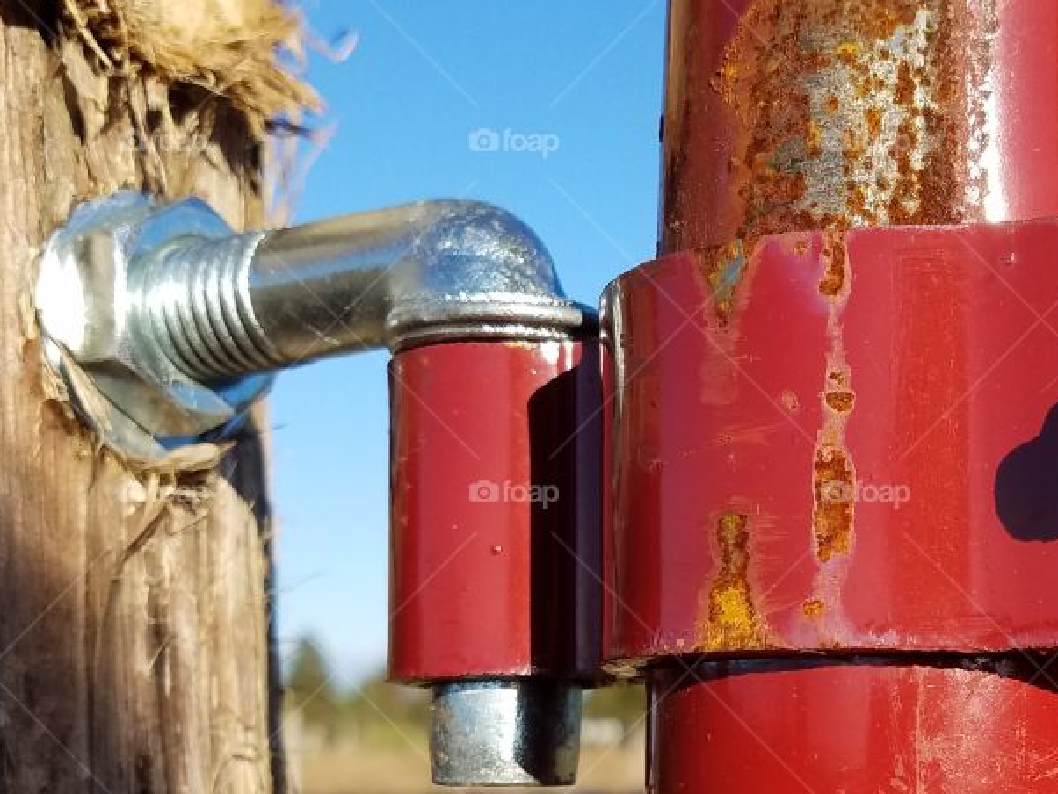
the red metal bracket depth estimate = 0.212 meters
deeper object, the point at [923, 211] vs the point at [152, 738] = the point at [152, 738]
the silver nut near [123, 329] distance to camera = 0.272 meters
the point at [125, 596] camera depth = 0.283 meters
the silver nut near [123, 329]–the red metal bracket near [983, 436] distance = 0.117 meters
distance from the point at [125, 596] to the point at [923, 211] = 0.118 meters
